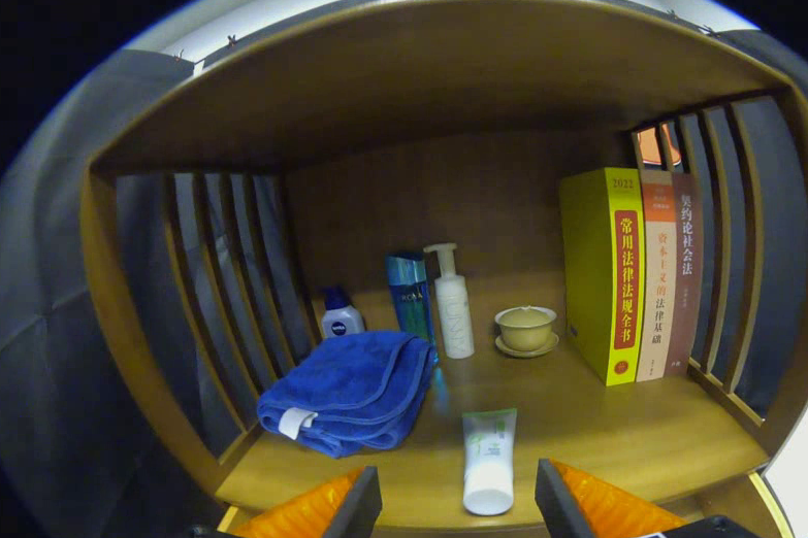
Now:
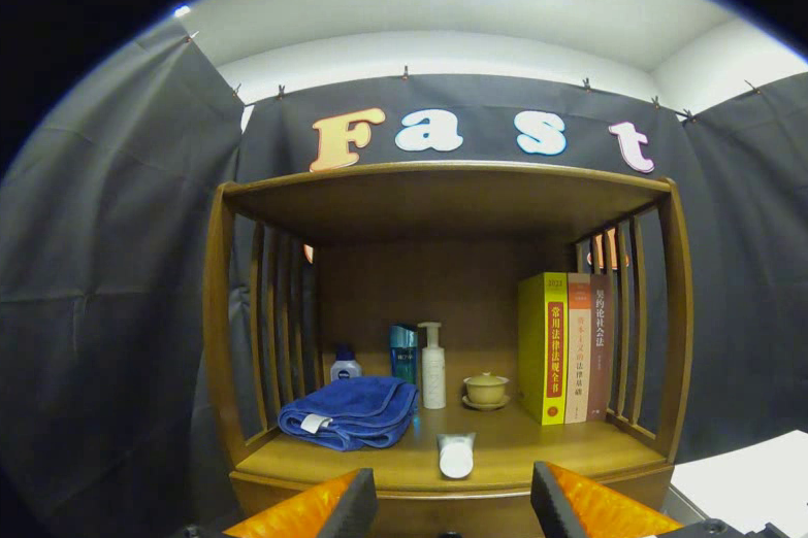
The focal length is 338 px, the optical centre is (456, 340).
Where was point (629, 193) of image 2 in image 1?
[728, 68]
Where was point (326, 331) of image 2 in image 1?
[308, 274]
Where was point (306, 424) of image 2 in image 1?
[285, 425]
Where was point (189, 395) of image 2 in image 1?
[188, 369]
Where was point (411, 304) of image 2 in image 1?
[414, 223]
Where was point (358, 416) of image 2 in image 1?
[348, 409]
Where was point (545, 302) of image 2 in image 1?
[610, 211]
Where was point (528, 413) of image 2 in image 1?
[586, 363]
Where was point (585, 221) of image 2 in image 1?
[650, 97]
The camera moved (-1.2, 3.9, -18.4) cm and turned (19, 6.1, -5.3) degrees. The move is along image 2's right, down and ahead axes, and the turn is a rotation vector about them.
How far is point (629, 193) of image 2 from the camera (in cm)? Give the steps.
In image 1: (728, 68)
Lens distortion: too large to triangulate
Depth by eye ~ 36.7 cm
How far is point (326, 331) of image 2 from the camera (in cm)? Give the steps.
In image 1: (308, 274)
Lens distortion: too large to triangulate
Depth by eye ~ 67.0 cm
